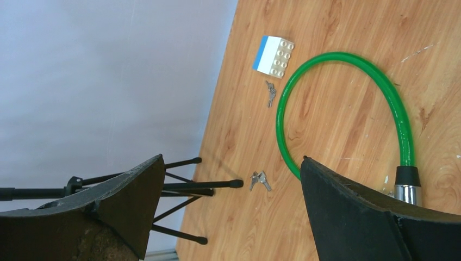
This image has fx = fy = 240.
Operator: Does the key near (273, 92) lie on the left-hand or right-hand side of the gripper? Reply in plain English.
Robot: The lateral correction needed for the key near (273, 92) is to the right.
Operator: From the fingertips, how far forward (along the gripper axis) is the key near (273, 92) in inches? Round it. Reply in plain English.
Robot: Counting only the direction the gripper points, the key near (273, 92) is ahead of the jaw tips by 10 inches.
